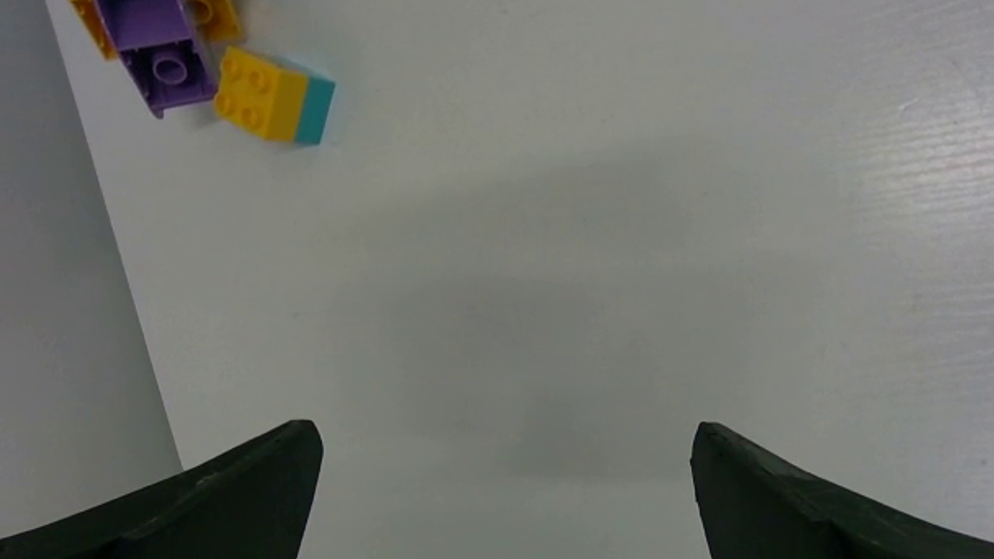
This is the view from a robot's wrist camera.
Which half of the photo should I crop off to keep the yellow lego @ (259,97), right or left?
right
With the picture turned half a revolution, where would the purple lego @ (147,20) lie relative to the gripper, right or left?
right
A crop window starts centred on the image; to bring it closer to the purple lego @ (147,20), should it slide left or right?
left
